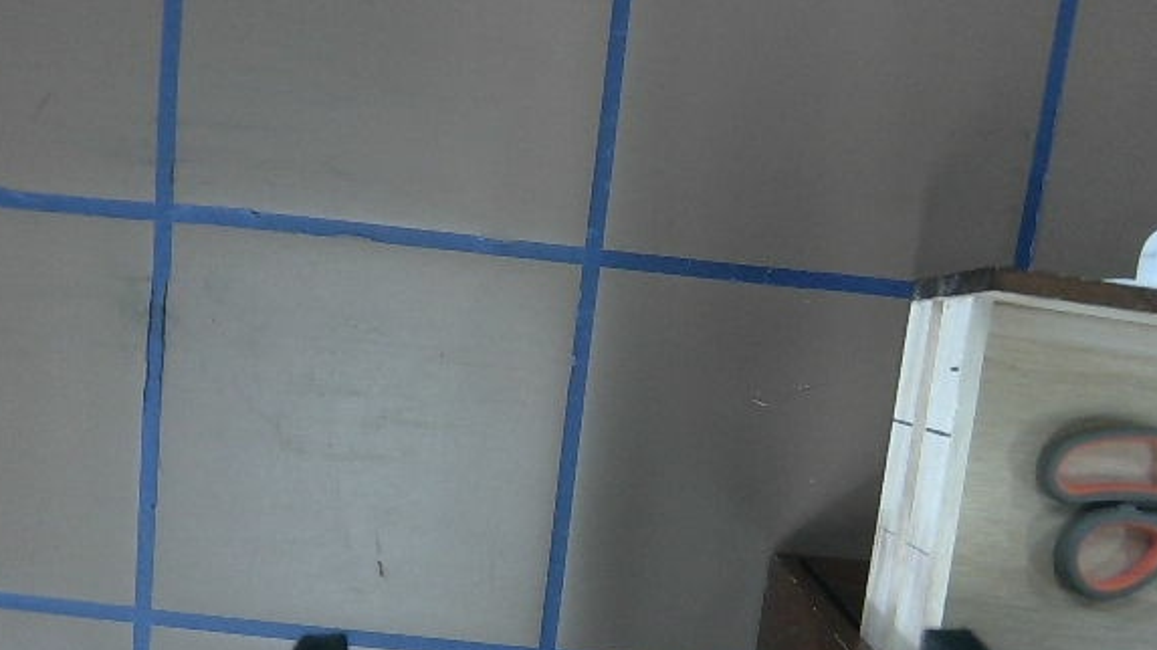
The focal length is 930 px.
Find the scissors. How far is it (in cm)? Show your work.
Position in the image: (1127, 475)
Edge pixels: (1118, 426), (1118, 596)
Apparent size = 596 - 426 = 170 px
Actual size: about 7.5 cm
Depth = focal length * actual size / apparent size = 930 * 7.5 / 170 = 41.0 cm
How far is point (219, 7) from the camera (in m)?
0.507
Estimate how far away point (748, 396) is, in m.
0.533
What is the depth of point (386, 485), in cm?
54.0
